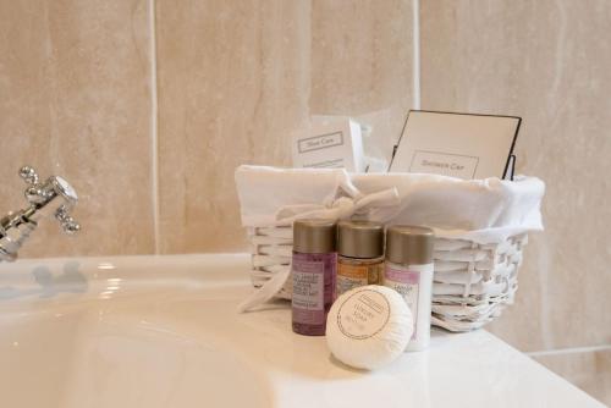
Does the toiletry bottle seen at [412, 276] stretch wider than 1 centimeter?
yes
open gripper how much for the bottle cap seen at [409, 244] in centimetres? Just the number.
2.8
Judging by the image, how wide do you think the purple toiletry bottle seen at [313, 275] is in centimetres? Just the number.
2.8
